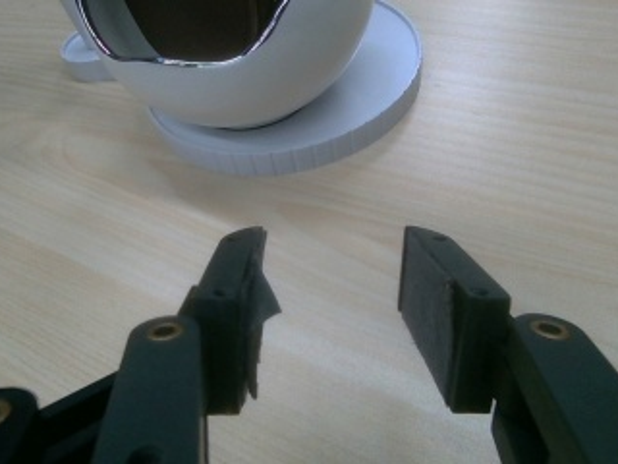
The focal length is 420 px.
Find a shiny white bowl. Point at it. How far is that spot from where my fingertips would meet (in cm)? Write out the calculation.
Where the fingertips would meet: pixel (328, 256), depth: about 11.2 cm
Shiny white bowl: pixel (240, 91), depth: about 16.9 cm
Ahead = object depth - fingertip depth = 16.9 - 11.2 = 5.7 cm
Right of the fingertips: about -3.1 cm
Down from the fingertips: about -6.3 cm
Total distance = sqrt(ahead^2 + right^2 + down^2) = sqrt(5.7^2 + (-3.1)^2 + (-6.3)^2) = 9.0 cm
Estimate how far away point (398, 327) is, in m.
0.16
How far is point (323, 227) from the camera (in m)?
0.19
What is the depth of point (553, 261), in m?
0.17
